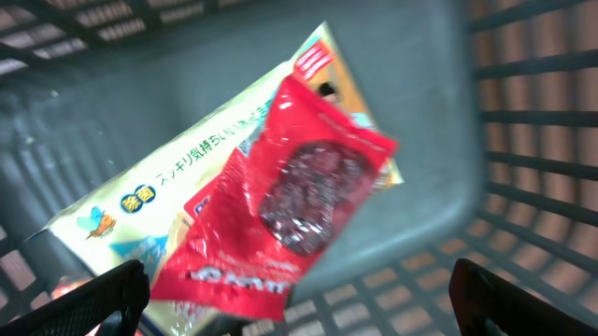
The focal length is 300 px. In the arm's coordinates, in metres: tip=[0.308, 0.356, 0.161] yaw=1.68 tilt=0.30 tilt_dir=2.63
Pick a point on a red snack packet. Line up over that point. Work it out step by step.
Red snack packet: pixel (300, 173)
Going straight down, the gripper lands at: (270, 189)
Error right in the picture ≈ 0.019 m
Error up in the picture ≈ 0.010 m
Picture right, in the arm's axes = (cos(yaw), sin(yaw)) = (cos(1.68), sin(1.68)) = (-0.109, 0.994)
Picture up, in the arm's axes = (-sin(yaw), cos(yaw)) = (-0.994, -0.109)
Move = error right × picture right + error up × picture up = 0.019 × (-0.109, 0.994) + 0.010 × (-0.994, -0.109) = (-0.012, 0.018) m
Target = tip + move = (0.308, 0.356) + (-0.012, 0.018) = (0.296, 0.374) m
Length of the move = √((-0.012)² + 0.018²) = 0.022 m
Lined up before moving (within 0.02 m)? 0.022 ≥ 0.02, so no
